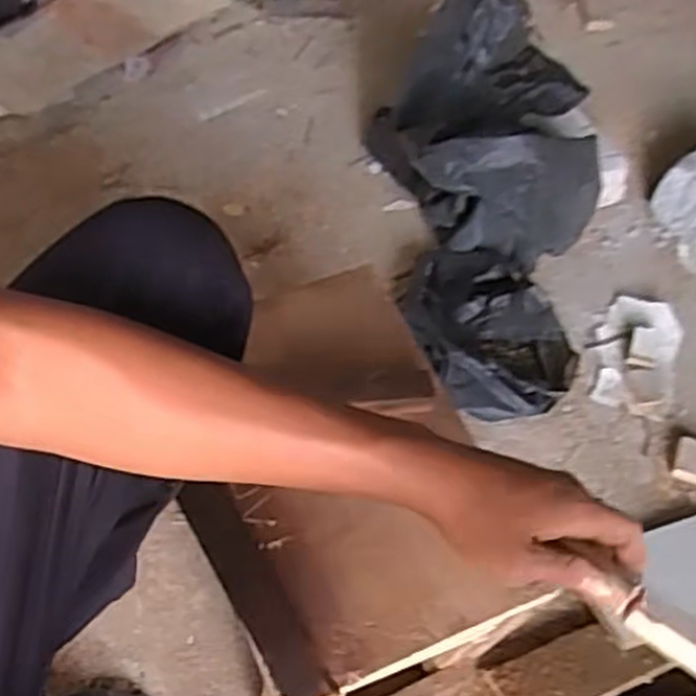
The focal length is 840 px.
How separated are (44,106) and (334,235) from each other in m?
0.40

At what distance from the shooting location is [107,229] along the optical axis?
1.659 ft

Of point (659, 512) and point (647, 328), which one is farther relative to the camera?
point (647, 328)

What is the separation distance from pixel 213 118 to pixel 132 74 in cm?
12.6

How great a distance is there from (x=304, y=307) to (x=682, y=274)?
21.67 inches

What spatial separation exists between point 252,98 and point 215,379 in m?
0.78

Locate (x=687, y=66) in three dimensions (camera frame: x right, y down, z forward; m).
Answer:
(0.451, -0.362, 1.278)

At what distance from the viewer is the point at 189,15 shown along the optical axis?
1.21 meters

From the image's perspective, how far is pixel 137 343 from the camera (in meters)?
0.41

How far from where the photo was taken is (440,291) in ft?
3.25

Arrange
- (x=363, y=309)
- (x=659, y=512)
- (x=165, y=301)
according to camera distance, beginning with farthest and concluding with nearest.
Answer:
1. (x=659, y=512)
2. (x=363, y=309)
3. (x=165, y=301)

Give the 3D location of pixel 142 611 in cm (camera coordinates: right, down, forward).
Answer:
(-20.0, 25.6, 76.4)

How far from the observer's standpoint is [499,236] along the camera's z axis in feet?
3.22

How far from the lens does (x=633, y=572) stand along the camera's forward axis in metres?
0.50

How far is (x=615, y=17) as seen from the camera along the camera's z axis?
4.293ft

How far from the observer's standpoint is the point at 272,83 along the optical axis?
1.15m

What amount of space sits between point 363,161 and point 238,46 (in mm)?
246

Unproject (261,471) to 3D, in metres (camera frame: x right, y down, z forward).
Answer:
(-0.048, 0.069, 0.445)

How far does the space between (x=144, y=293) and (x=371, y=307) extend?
245mm

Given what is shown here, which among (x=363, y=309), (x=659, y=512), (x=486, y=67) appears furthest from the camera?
(x=486, y=67)

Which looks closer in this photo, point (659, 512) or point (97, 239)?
point (97, 239)

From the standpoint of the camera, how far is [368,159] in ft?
3.65

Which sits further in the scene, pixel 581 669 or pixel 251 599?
pixel 581 669
